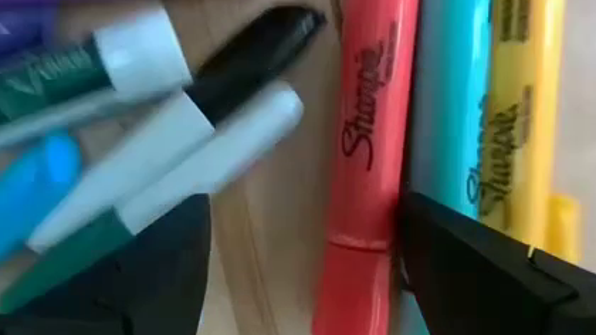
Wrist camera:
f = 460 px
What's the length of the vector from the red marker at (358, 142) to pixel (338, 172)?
0.8cm

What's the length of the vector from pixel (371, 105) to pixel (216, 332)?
6.8cm

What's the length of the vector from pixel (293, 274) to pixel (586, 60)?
10.1cm

